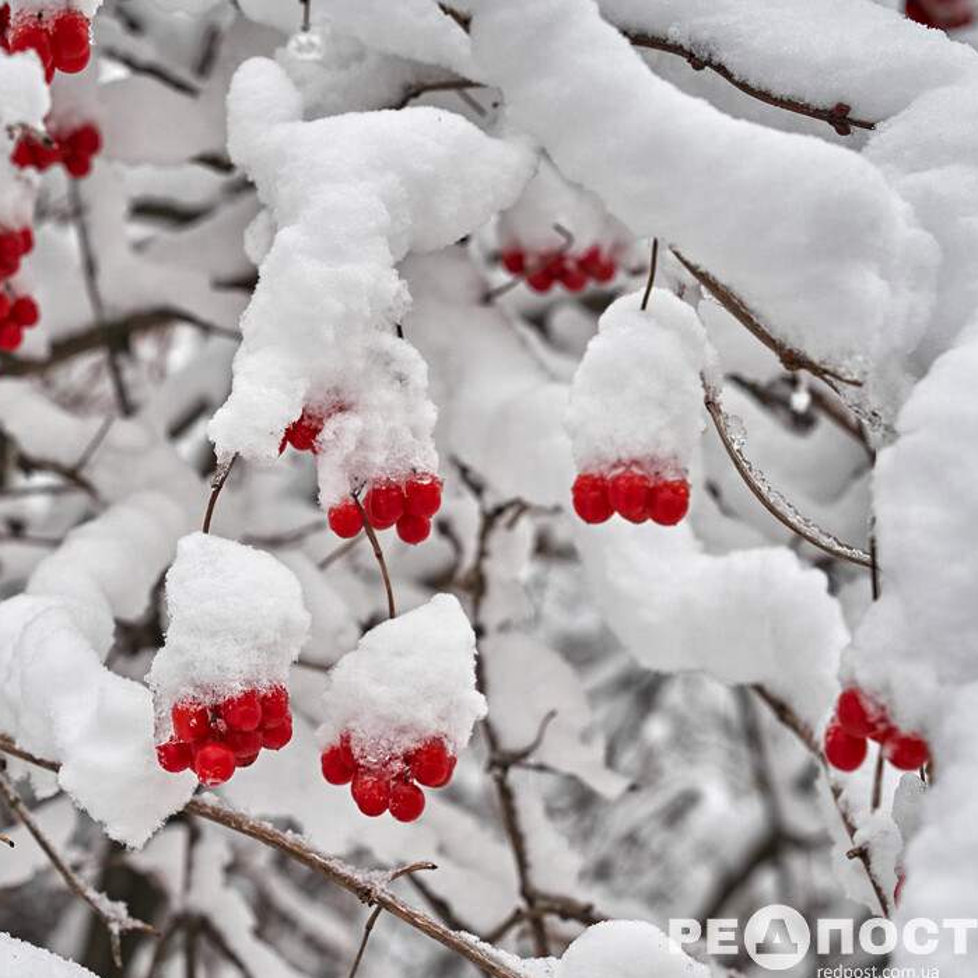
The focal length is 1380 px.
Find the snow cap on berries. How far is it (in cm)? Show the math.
Position in the image: (640, 386)
Endpoints: (609, 469), (668, 293)
Size in pixels = √((668 - 609)² + (469 - 293)²) = 186 px
Actual size ≈ 4.0 cm
Distance = focal length × actual size / size in pixels = 1380 × 4.0 / 186 = 29.7 cm
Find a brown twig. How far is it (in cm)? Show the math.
Position in the image: (756, 91)
Endpoints: (624, 31), (873, 128)
Size in pixels = √((873 - 624)² + (128 - 31)²) = 267 px
Actual size ≈ 6.1 cm
Distance = focal length × actual size / size in pixels = 1380 × 6.1 / 267 = 31.5 cm
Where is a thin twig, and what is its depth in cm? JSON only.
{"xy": [354, 974], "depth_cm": 30.8}
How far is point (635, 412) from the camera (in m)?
0.299
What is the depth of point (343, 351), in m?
0.301
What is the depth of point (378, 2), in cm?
36.5
